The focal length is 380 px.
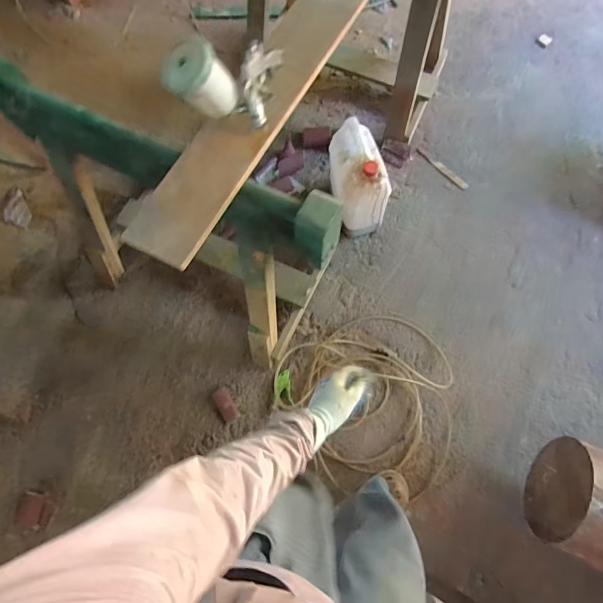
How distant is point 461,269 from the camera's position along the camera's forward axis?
4.476 ft

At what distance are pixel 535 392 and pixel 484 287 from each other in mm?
380

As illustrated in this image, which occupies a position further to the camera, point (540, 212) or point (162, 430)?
point (540, 212)

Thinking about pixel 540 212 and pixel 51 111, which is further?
pixel 540 212

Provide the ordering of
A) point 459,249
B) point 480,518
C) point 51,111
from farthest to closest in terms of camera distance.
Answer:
point 459,249, point 480,518, point 51,111

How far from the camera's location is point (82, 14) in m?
1.561

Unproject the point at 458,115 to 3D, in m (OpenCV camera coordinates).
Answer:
(0.614, -0.727, 1.484)

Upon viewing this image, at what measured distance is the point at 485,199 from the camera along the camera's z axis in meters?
1.402

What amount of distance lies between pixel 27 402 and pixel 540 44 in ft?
7.700

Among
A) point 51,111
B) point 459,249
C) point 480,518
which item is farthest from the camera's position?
point 459,249

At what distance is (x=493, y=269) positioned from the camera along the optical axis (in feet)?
4.418

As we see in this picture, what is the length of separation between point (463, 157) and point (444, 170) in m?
0.087

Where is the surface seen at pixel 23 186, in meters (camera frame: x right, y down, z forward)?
(-1.074, -0.445, 1.467)

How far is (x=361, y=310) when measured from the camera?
1.337 meters

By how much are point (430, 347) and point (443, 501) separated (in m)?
0.477

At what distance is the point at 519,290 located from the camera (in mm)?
1324

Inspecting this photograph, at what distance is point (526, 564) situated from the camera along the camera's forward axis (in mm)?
1103

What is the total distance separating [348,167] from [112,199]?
3.059ft

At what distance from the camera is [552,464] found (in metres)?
0.997

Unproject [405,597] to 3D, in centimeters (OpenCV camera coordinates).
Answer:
(16.8, 47.8, 61.3)

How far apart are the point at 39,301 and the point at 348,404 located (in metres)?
1.349

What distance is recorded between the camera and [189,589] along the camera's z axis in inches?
9.82
